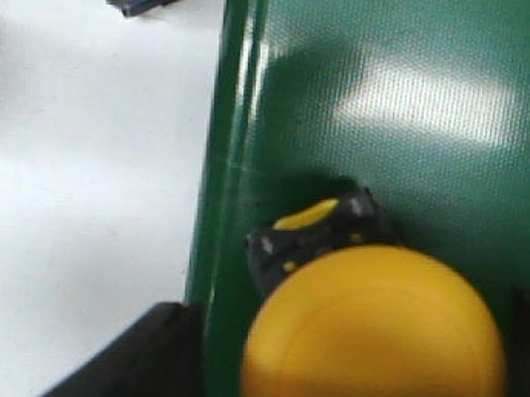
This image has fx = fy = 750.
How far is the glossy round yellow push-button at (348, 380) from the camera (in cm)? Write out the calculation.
Physical size ≈ 3.9 cm
Edge pixels: (242, 380), (504, 380)
Apparent size = 504 − 242 = 262 px
Depth = focal length × physical size / apparent size = 750 × 3.9 / 262 = 11.2 cm
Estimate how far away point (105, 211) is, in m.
0.246
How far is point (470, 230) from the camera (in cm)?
18.3
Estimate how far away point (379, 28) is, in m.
0.176
